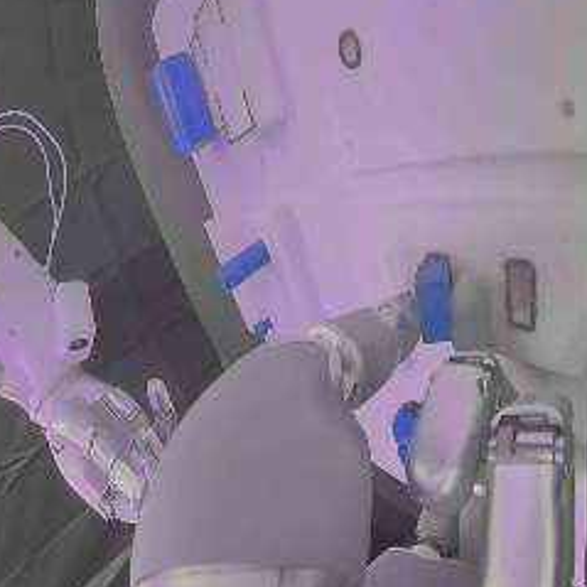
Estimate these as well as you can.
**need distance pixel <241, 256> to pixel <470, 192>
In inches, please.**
6 inches.

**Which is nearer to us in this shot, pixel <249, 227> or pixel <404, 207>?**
Pixel <404, 207>.

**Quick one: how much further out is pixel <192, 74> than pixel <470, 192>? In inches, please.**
5 inches.

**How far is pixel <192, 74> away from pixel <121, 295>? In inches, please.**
38 inches.

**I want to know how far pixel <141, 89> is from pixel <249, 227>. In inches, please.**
12 inches.

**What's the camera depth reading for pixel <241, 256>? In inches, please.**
9 inches.

